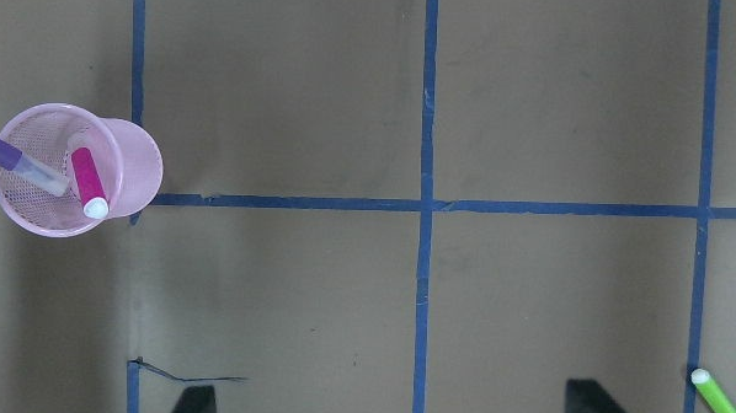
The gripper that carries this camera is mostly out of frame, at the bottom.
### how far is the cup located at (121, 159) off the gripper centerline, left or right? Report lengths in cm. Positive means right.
-16.3

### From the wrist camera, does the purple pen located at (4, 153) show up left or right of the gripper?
left

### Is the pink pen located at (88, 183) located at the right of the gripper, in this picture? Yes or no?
no

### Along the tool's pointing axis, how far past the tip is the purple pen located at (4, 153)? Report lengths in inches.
7.5

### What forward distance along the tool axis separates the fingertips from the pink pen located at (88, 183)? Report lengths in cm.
22.7

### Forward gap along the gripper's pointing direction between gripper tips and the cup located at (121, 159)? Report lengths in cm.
23.2

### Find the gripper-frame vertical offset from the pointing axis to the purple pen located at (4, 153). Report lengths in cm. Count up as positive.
5.9

